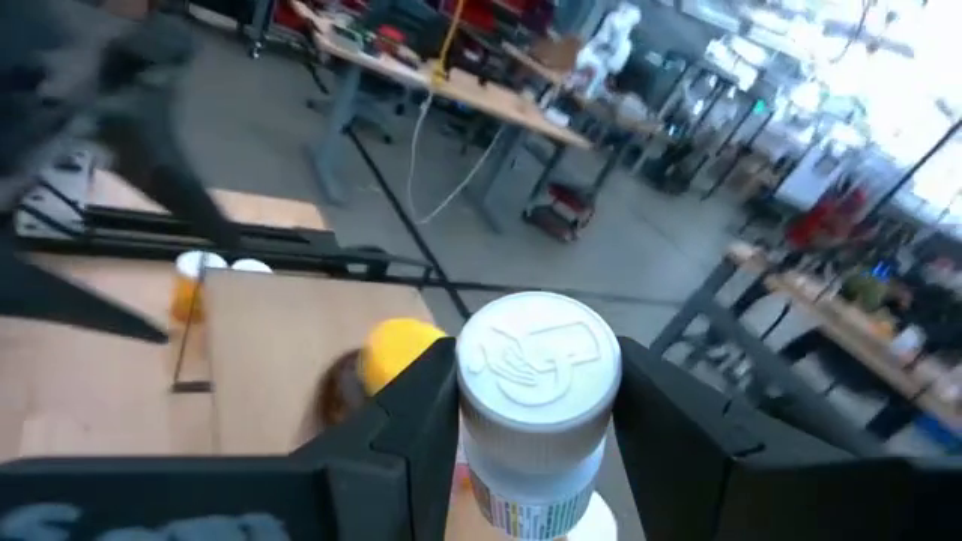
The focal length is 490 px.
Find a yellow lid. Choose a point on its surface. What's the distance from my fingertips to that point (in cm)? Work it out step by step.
Where the fingertips would meet: at (530, 355), depth: about 10.9 cm
Yellow lid: at (402, 337), depth: about 21.4 cm
Ahead = object depth - fingertip depth = 21.4 - 10.9 = 10.5 cm
Right of the fingertips: about -4.6 cm
Down from the fingertips: about 1.0 cm
Straight-line distance = sqrt(ahead^2 + right^2 + down^2) = sqrt(10.5^2 + (-4.6)^2 + 1.0^2) = 11.5 cm
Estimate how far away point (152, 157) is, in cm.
21.6
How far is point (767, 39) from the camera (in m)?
4.50
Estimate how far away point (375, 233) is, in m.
2.55
